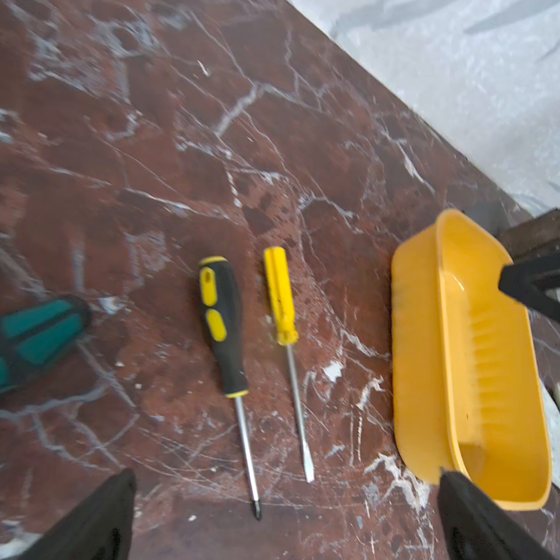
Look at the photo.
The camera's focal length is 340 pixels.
<question>What is the forward (approach-axis) distance from the jaw tips to the black-and-yellow screwdriver at (216,277)?</question>
<answer>0.134 meters more.</answer>
<question>How far ahead along the tool axis is the yellow storage box at (470,418) from the TCP?</question>
<answer>About 0.215 meters, forward only.</answer>
<question>Could you tell me how far to the left or right the black-and-yellow screwdriver at (216,277) is from the fingers?</question>
<answer>Best guess: 0.042 meters to the left.</answer>
<question>How far does the yellow storage box at (470,418) sit to either side of the jaws?</question>
<answer>Estimate: 0.204 meters to the right.</answer>
